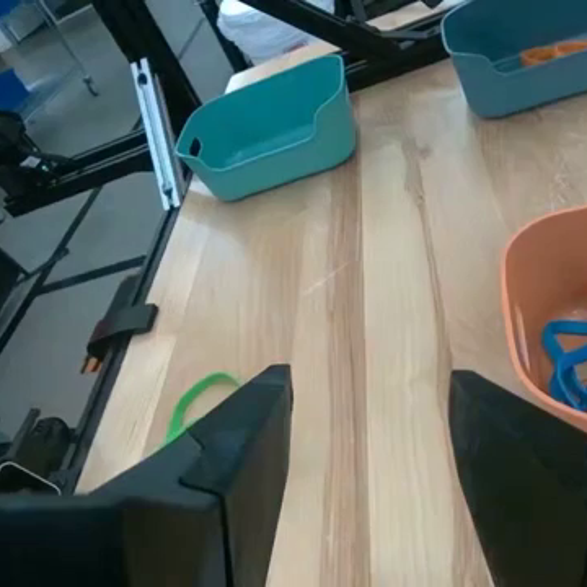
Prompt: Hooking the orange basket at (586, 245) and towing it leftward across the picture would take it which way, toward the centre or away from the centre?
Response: Toward the centre

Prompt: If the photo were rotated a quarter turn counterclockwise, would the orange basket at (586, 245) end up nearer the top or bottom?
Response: Top

